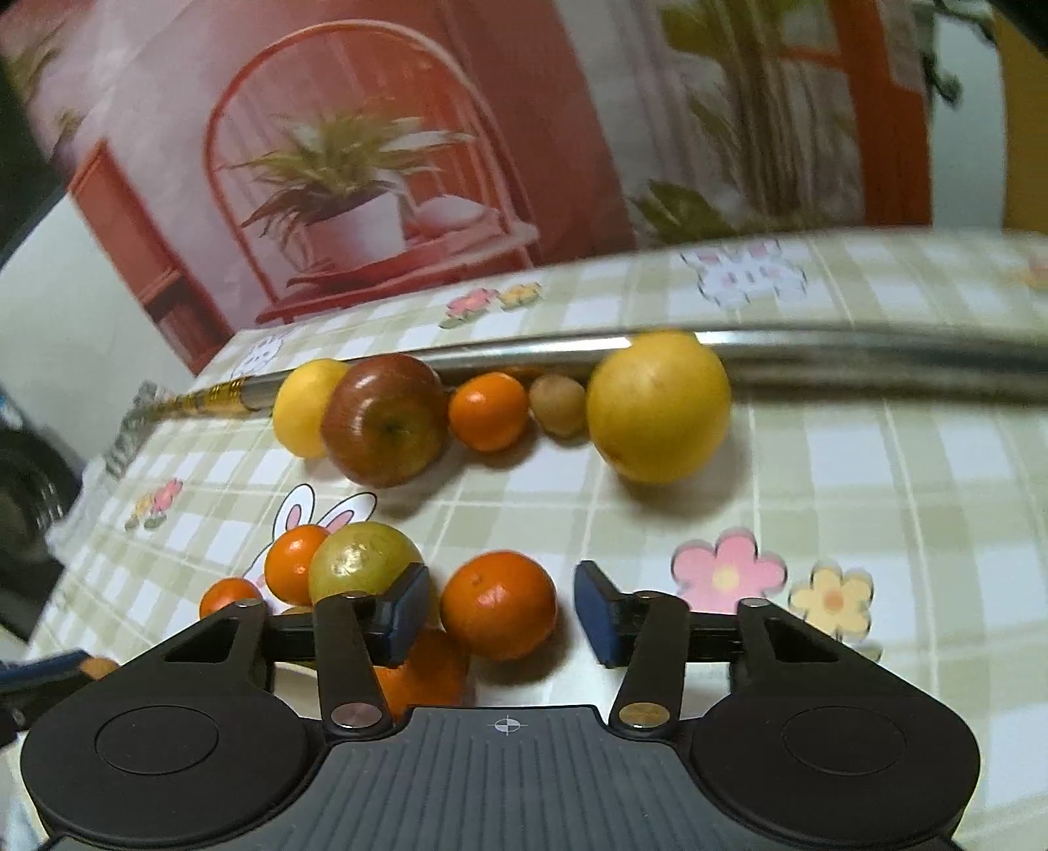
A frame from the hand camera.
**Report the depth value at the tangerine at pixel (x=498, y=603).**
14.9 cm

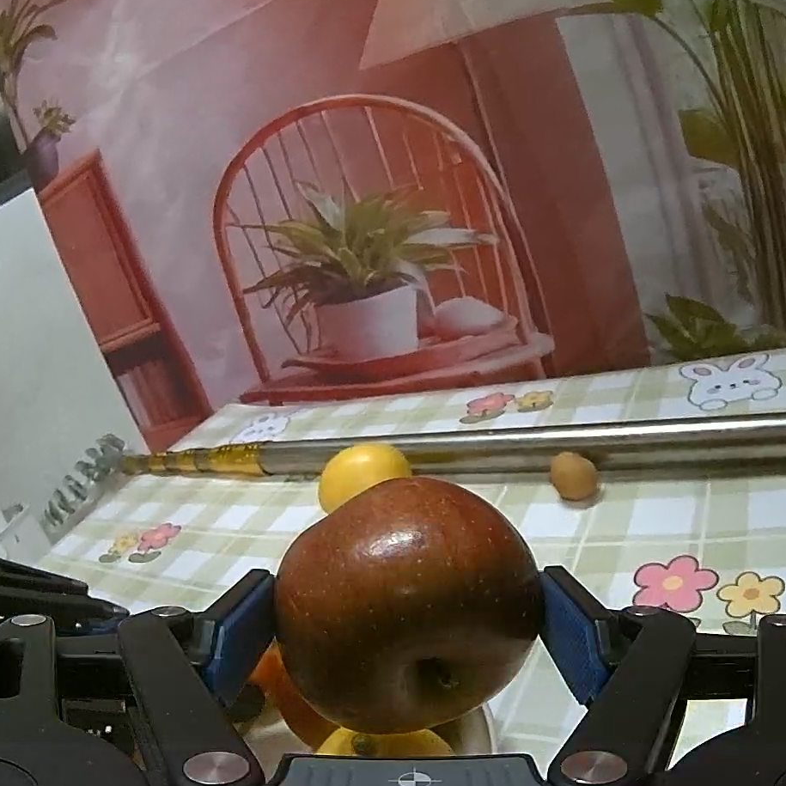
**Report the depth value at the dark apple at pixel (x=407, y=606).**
11.3 cm

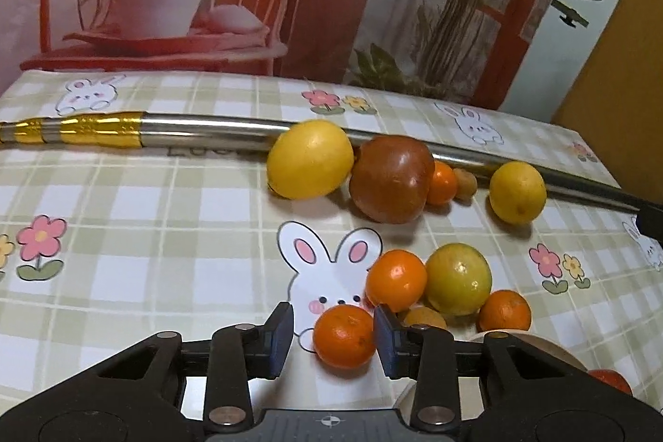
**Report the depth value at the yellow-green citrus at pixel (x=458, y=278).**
19.9 cm

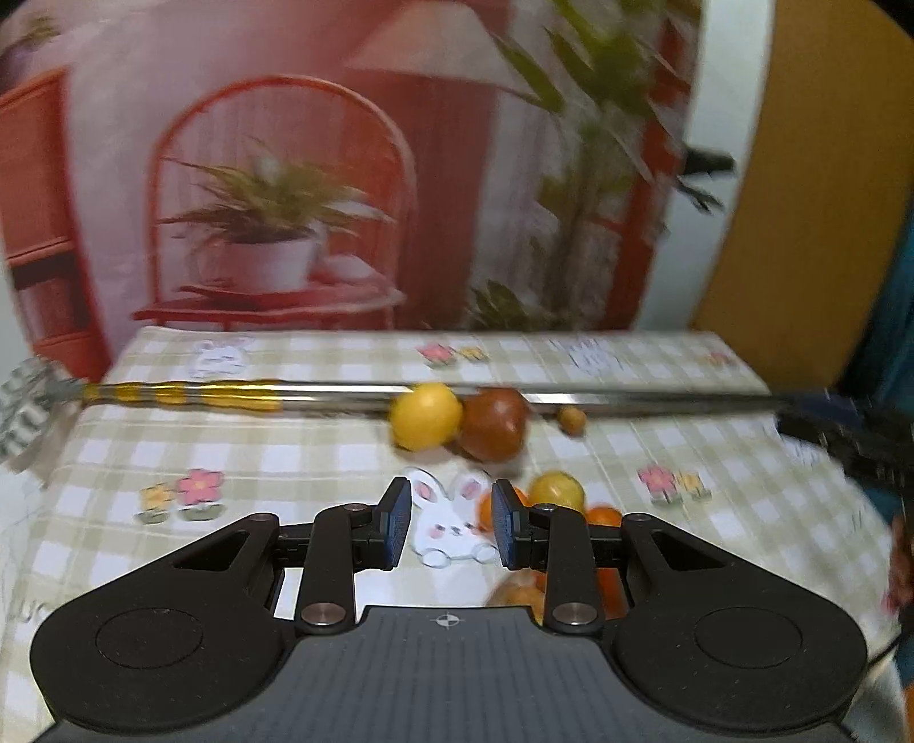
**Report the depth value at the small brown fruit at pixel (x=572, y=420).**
39.4 cm

